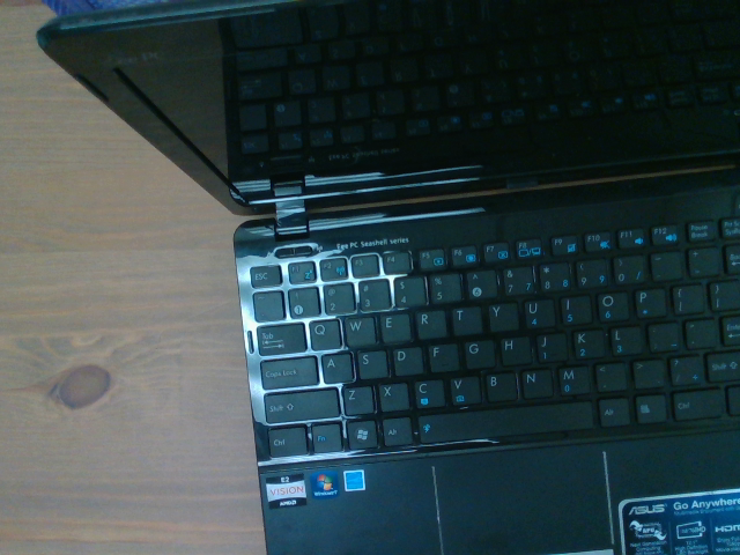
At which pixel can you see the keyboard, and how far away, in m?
(486, 348), 0.340 m

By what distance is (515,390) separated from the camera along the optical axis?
0.339 meters

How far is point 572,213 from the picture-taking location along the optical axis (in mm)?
344

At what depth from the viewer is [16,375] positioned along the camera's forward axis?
14.90 inches

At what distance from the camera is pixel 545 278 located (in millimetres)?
342

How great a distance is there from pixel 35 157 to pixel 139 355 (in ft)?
0.399

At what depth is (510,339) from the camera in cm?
34.1

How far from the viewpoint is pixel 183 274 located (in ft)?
1.238

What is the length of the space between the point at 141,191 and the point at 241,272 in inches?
3.16

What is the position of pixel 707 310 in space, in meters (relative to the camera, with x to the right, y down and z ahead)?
(0.160, 0.019, 0.338)

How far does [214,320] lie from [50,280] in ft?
0.299

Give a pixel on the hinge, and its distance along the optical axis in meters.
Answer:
(290,209), 0.351 meters

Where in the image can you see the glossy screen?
(464, 88)

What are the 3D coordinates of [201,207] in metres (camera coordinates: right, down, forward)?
(-0.091, -0.034, 0.379)

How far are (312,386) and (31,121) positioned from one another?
0.695 ft

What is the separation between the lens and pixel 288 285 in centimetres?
34.7

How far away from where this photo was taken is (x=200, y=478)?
1.219ft
